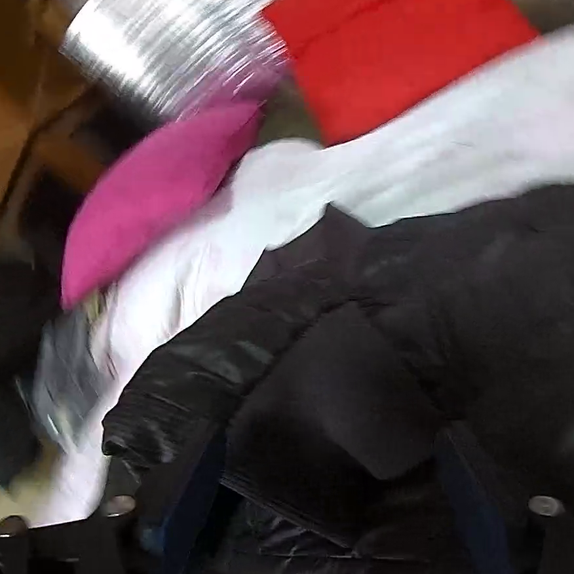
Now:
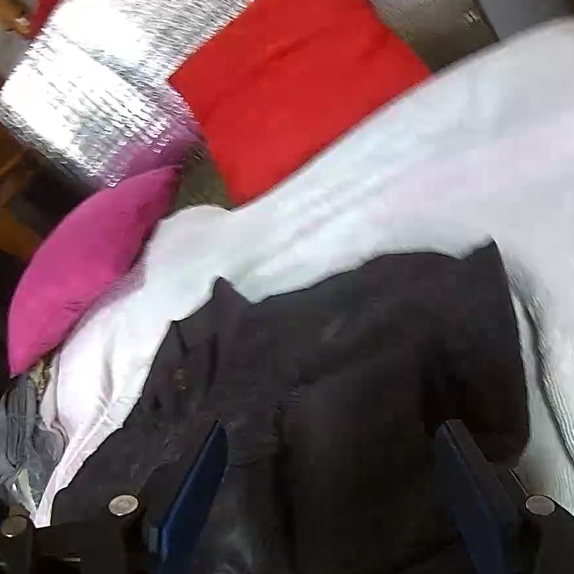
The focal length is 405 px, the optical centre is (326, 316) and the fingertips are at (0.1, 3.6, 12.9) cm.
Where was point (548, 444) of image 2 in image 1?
out of view
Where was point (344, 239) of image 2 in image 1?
[485, 170]
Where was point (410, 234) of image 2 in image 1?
[569, 169]
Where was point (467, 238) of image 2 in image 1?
out of view
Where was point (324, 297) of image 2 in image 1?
[473, 223]
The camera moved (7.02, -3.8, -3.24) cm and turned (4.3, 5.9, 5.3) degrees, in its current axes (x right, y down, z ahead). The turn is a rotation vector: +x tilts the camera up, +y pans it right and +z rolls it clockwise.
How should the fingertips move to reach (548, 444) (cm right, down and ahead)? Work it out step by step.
In image 1: out of view, so can't triangulate
Estimated depth ≈ 15.5 cm
Right of the camera ≈ 9.9 cm
Down from the camera ≈ 5.7 cm
From the fingertips = (right, down, depth) - fingertips = (9.9, 5.7, 15.5) - (0.1, 3.6, 12.9) = (9.8, 2.1, 2.6) cm
Is that point where the fingertips would close? no
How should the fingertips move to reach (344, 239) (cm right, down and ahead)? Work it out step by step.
In image 1: (485, 170)
Lens distortion: too large to triangulate
Estimated depth ≈ 33.8 cm
Right of the camera = (x - centre x) · depth / focal length = (344 - 326) · 33.8 / 405 = 1.5 cm
Down from the camera = (y - centre y) · depth / focal length = (239 - 316) · 33.8 / 405 = -6.4 cm
From the fingertips = (right, down, depth) - fingertips = (1.5, -6.4, 33.8) - (0.1, 3.6, 12.9) = (1.4, -10.0, 20.9) cm
Is that point where the fingertips would close? no
